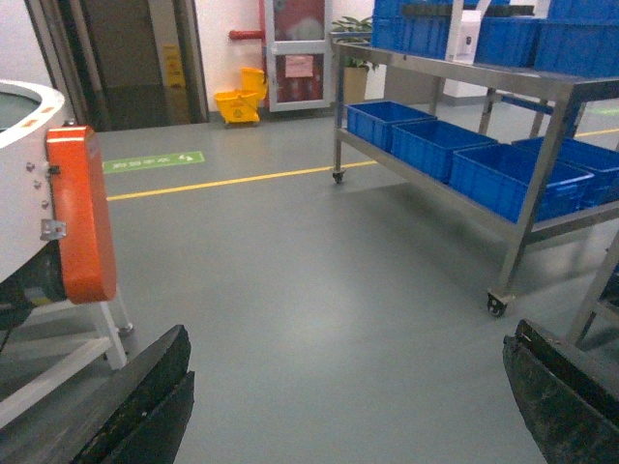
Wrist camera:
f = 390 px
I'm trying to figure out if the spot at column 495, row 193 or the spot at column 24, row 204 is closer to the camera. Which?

spot at column 24, row 204

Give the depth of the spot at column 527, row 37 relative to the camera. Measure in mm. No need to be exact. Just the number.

1485

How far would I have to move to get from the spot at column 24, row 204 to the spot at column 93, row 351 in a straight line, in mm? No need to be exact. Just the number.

565

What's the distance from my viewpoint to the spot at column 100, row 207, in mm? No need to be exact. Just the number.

977

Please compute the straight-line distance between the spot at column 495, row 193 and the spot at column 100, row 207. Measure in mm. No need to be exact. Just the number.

1331

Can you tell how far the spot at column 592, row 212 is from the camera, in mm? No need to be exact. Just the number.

1525

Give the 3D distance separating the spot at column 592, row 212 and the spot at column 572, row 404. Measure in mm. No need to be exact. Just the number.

1776

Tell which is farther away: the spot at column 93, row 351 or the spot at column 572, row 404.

spot at column 93, row 351

